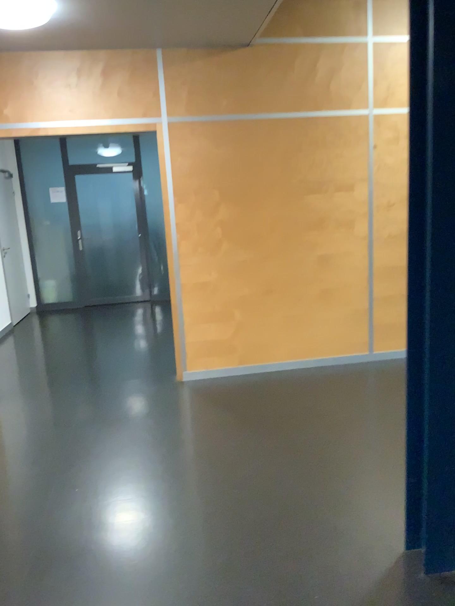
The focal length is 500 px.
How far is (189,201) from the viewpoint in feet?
12.9

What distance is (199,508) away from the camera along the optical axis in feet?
7.91

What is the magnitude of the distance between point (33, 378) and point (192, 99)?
2729mm

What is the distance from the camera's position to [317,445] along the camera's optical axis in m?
2.98

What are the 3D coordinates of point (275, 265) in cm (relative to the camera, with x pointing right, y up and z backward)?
(40, 26, -414)

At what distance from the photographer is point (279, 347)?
14.0 ft

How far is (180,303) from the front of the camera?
4066 mm

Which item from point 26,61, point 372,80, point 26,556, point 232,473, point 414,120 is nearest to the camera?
point 414,120

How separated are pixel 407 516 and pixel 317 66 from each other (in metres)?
3.29

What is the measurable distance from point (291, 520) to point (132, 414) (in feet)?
5.17

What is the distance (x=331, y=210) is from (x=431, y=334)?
8.07 ft

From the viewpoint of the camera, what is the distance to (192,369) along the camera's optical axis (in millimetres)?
4215

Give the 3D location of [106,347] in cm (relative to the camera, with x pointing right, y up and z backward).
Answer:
(-117, -51, -491)

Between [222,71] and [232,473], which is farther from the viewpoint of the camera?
[222,71]

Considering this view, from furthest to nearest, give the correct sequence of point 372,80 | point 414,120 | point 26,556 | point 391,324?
point 391,324
point 372,80
point 26,556
point 414,120

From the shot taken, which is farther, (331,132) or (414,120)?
(331,132)

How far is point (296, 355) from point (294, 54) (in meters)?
2.42

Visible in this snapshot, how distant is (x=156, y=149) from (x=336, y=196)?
1494mm

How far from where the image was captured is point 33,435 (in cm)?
335

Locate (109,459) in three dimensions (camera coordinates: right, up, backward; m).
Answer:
(-0.69, -0.95, -2.93)

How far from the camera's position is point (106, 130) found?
12.2ft

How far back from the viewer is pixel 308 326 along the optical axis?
427cm
